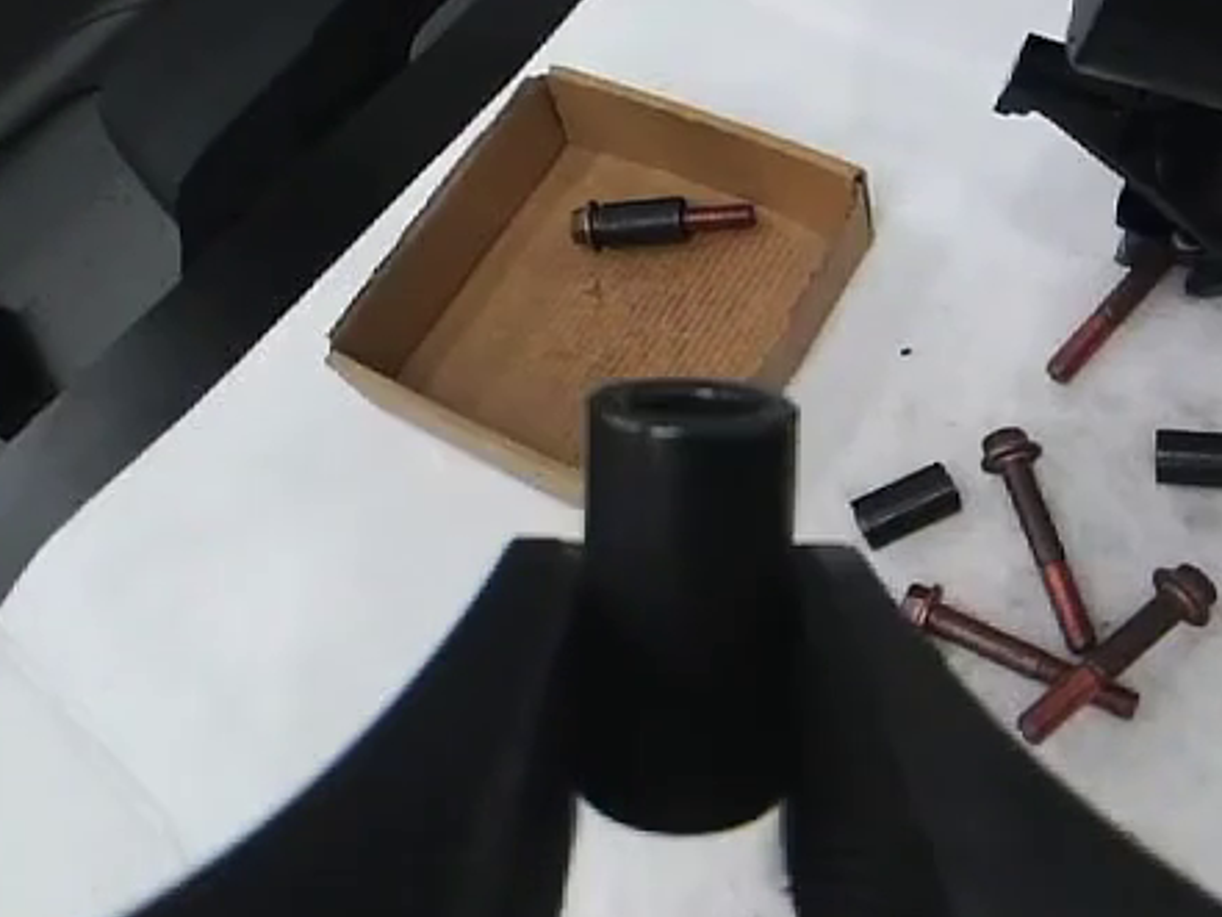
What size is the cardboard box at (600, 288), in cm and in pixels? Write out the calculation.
Physical span ≈ 15.5 cm
Endpoints: (497, 464), (704, 113)
Span in the image = sqrt((704 - 497)^2 + (464 - 113)^2) = 407 px
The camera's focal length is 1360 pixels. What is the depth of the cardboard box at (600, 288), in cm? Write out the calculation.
Depth = focal length * physical span / span in the image = 1360 * 15.5 / 407 = 51.8 cm
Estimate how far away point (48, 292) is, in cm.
159.8
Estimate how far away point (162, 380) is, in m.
0.582
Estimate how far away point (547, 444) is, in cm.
51.1
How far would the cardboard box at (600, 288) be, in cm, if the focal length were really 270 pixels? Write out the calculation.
Depth = focal length * physical span / span in the image = 270 * 15.5 / 407 = 10.3 cm
